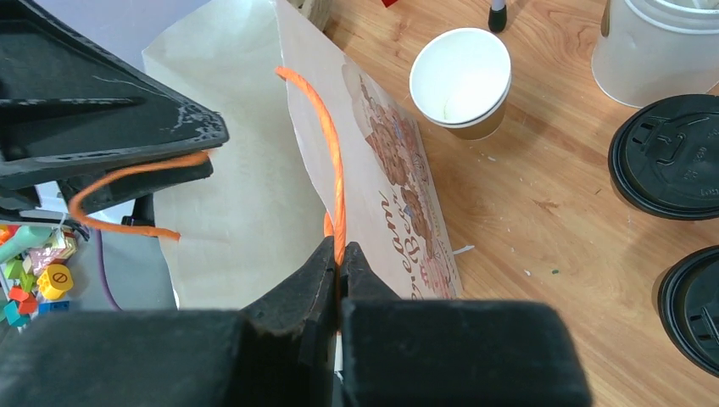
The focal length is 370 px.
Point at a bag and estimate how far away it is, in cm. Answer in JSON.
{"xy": [246, 214], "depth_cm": 28.3}
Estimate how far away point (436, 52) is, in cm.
33.9
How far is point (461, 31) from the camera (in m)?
0.324
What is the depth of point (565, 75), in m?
0.378
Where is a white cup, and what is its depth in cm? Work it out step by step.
Pixel: (460, 74)
Edges: (449, 130), (471, 28)
Size in pixels = √((471 - 449)² + (130 - 28)²) = 104 px
Actual size ≈ 9.2 cm
Distance = focal length × actual size / size in pixels = 370 × 9.2 / 104 = 32.7 cm
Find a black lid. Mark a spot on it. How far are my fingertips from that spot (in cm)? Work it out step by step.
Where the fingertips would meet: at (341, 245), depth ≈ 14.9 cm
Black lid: at (665, 143), depth ≈ 25.4 cm
Forward = object depth - fingertip depth = 25.4 - 14.9 = 10.5 cm
Right of the fingertips ≈ 22.4 cm
Down from the fingertips ≈ -5.9 cm
Straight-line distance = √(forward² + right² + down²) = √(10.5² + 22.4² + (-5.9)²) = 25.4 cm
